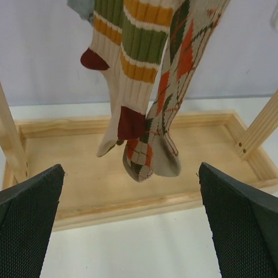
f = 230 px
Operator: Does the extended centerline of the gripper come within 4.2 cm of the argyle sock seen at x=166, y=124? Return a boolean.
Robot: false
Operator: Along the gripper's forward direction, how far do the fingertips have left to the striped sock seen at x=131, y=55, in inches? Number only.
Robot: 5.3
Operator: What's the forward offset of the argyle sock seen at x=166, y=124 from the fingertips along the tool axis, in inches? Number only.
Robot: 3.1
